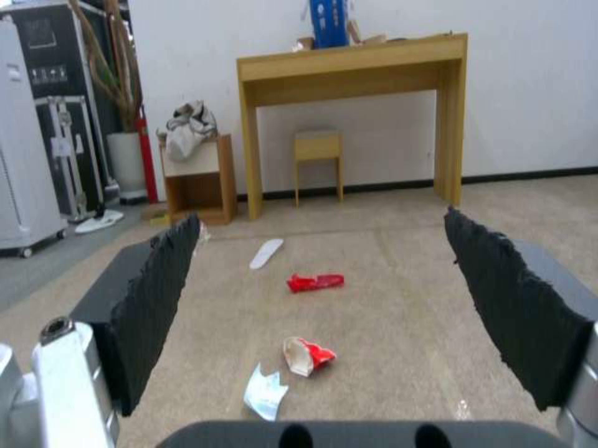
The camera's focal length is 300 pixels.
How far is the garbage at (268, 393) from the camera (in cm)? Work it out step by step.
Physical size: about 9.0 cm
Edges: (247, 385), (281, 399)
Size in the image = sqrt((281 - 247)^2 + (399 - 385)^2) = 37 px
Depth = focal length * physical size / size in the image = 300 * 9.0 / 37 = 73.0 cm
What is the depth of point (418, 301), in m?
1.08
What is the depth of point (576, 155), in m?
2.23
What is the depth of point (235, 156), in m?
2.44
